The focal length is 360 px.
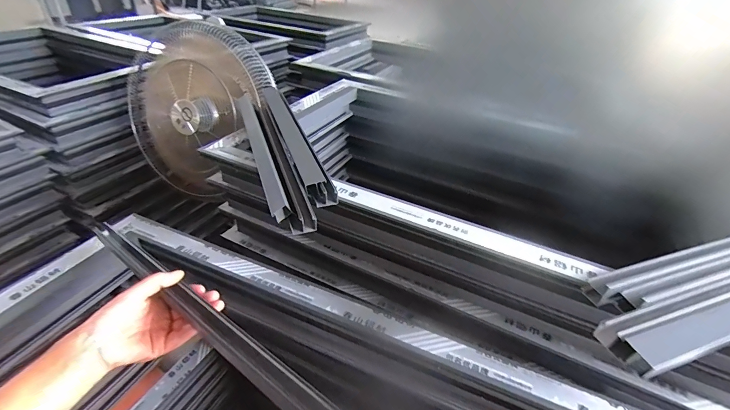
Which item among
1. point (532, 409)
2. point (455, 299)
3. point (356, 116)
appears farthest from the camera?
point (356, 116)

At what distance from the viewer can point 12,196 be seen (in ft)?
3.54

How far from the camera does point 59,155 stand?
1.15 metres

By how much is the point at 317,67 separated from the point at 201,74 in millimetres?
355

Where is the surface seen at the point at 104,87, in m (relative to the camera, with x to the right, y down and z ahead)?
(-0.878, -0.395, 1.209)

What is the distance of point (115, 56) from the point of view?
1.64 m

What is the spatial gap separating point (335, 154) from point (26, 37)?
68.69 inches

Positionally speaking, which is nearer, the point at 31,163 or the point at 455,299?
the point at 455,299

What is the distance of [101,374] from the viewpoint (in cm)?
39.3

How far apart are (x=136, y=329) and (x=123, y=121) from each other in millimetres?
1096

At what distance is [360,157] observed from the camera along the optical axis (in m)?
1.16

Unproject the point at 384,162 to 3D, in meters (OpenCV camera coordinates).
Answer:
(0.062, -0.137, 1.155)

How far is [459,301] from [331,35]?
5.984 ft

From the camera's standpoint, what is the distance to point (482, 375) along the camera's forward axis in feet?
1.68

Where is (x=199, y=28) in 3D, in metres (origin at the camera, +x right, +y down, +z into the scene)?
(-0.499, -0.533, 1.084)

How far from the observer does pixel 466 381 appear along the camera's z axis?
0.53 metres

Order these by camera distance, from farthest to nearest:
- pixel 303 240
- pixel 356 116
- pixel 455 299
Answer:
pixel 356 116
pixel 303 240
pixel 455 299

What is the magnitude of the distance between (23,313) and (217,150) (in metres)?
0.39

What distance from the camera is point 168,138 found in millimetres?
1319

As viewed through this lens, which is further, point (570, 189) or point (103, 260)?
point (570, 189)

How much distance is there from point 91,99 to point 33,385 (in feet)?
3.76

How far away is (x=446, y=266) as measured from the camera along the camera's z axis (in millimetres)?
580

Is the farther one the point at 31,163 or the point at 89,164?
the point at 89,164
